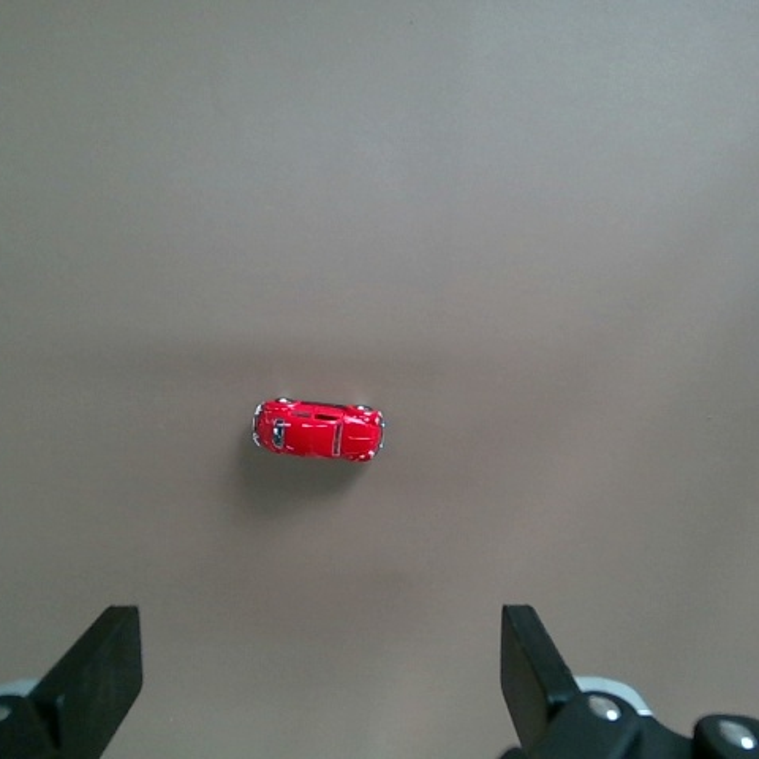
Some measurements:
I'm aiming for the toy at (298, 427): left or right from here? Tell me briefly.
Left.
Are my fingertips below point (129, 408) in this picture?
Yes.
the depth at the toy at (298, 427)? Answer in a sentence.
That's 50.8 cm.
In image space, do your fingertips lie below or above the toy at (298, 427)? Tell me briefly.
In the image, the fingertips are below the toy at (298, 427).
